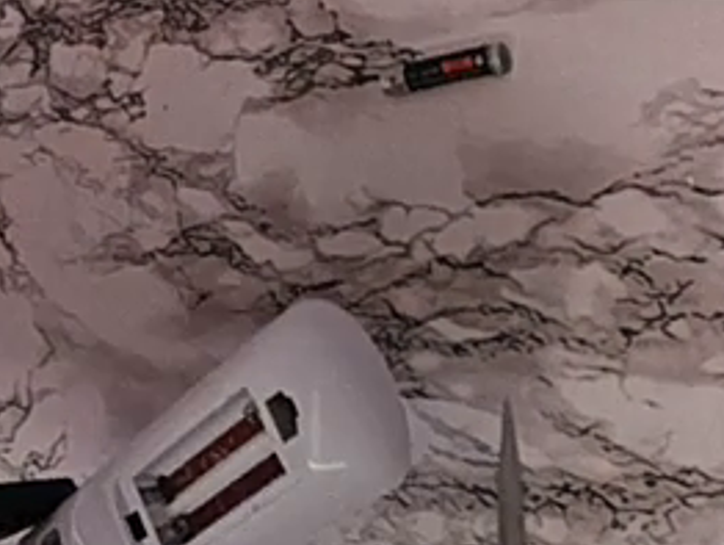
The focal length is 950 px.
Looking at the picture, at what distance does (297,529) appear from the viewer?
0.203 meters

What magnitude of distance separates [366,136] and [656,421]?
0.134 m

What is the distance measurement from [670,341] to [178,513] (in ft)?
0.481

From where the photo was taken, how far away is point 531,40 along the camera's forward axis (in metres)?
0.294

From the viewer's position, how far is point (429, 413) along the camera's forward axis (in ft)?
0.990

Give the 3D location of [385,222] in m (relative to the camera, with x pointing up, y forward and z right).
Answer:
(0.016, 0.314, 0.008)

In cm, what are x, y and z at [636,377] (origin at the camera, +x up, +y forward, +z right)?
(-3.0, 27.0, 8.0)

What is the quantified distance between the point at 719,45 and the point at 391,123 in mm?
109

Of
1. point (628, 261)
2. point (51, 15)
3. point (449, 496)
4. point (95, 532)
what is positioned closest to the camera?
point (95, 532)

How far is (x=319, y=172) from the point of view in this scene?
328 millimetres

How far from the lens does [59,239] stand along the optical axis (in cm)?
38.8

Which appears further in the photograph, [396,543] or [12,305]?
[12,305]

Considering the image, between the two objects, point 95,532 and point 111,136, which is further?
point 111,136

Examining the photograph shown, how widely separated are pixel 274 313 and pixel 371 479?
0.473 ft

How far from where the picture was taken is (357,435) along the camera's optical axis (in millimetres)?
194

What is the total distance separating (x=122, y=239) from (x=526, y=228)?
165 millimetres

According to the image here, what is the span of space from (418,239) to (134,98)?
14.1cm

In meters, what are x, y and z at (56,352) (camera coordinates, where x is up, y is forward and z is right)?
(-0.031, 0.385, -0.128)

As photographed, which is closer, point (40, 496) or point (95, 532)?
point (95, 532)

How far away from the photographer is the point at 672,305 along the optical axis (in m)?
0.267

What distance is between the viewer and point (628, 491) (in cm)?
26.9

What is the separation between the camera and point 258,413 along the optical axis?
204 millimetres

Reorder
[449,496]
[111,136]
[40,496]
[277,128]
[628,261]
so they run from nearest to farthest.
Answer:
1. [40,496]
2. [628,261]
3. [449,496]
4. [277,128]
5. [111,136]
